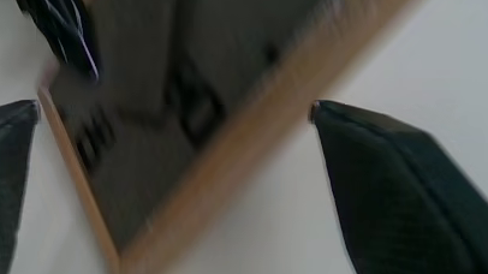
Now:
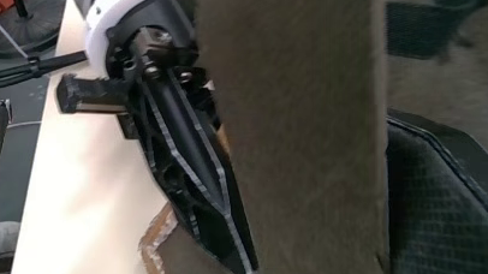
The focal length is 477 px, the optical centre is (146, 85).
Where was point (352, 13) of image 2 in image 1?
moved
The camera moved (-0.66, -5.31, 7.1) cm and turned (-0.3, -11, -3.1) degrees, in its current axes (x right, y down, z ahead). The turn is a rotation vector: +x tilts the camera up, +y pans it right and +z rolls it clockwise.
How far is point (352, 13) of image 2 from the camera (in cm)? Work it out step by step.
Same point in image 1: it moved, so can't triangulate
Depth ≈ 6.2 cm
